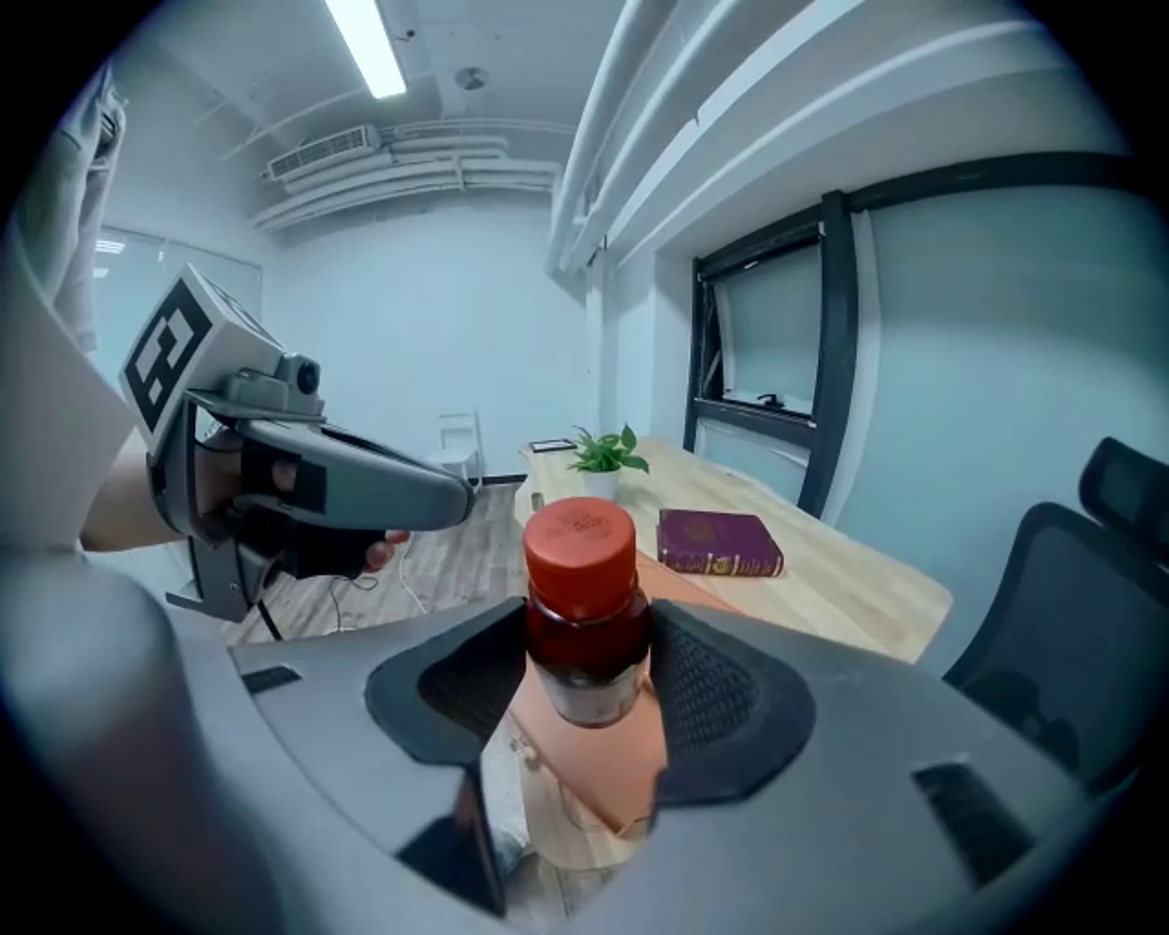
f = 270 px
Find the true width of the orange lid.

Roughly 1.3 inches.

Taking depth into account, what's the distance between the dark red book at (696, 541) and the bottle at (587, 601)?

Roughly 17.9 inches.

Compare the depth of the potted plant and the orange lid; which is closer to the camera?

The orange lid.

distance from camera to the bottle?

Roughly 3.1 inches.

